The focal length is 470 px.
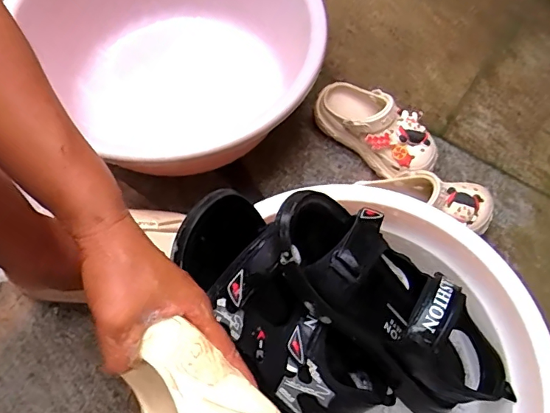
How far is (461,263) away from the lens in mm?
459

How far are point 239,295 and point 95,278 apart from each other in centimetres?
13.9

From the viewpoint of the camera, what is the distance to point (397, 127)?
58.3cm

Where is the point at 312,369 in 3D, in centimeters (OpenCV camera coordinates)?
(3.5, 15.0, 43.6)

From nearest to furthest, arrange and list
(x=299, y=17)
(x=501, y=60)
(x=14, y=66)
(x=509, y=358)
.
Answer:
(x=14, y=66)
(x=509, y=358)
(x=299, y=17)
(x=501, y=60)

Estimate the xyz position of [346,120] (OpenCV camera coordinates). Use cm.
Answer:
(9.2, -10.9, 60.2)

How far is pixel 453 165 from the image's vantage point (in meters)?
0.63

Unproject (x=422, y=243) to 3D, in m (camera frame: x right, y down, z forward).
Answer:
(0.152, 0.038, 0.482)

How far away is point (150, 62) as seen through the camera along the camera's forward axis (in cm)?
75.6

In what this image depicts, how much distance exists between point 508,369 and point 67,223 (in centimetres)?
39.6

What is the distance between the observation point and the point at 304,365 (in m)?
0.44

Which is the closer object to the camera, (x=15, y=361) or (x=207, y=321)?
(x=207, y=321)

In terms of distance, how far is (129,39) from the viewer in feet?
2.44

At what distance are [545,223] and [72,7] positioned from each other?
0.72 m

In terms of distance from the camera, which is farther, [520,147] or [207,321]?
[520,147]

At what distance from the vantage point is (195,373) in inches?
12.68

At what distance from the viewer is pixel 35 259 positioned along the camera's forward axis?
446 millimetres

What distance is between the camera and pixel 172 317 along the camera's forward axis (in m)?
0.33

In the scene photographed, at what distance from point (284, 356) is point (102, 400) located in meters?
0.22

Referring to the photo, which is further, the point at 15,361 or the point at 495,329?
the point at 15,361

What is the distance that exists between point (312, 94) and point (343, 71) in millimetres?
61

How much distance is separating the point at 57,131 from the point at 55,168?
24 millimetres

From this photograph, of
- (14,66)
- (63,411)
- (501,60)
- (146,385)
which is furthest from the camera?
(501,60)
